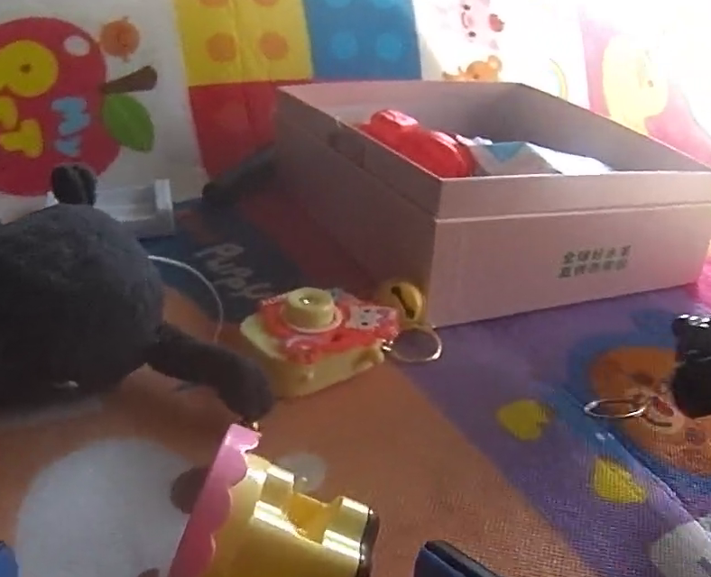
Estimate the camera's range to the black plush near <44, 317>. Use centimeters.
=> 21 cm.
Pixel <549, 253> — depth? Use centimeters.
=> 30 cm.
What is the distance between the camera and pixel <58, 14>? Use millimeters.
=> 411 mm.
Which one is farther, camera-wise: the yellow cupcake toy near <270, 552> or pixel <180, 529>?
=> Pixel <180, 529>.
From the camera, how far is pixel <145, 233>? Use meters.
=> 0.37 m.
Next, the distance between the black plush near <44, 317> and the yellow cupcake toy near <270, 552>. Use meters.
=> 0.12 m.
